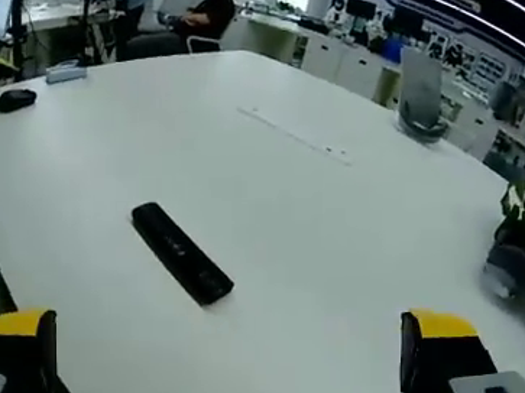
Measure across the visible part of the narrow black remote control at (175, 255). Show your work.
Real size ~ 4.0 cm
Edge pixels: (165, 266), (191, 240)
Size in pixels = sqrt((191 - 165)**2 + (266 - 240)**2) = 37 px
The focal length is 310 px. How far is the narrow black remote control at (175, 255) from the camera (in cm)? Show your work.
Depth = focal length * real size / size in pixels = 310 * 4.0 / 37 = 33.5 cm
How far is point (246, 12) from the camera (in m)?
3.391
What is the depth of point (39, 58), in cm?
207.2
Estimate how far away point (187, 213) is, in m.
0.390
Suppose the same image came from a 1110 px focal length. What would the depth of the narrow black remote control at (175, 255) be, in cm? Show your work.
Depth = focal length * real size / size in pixels = 1110 * 4.0 / 37 = 120.0 cm
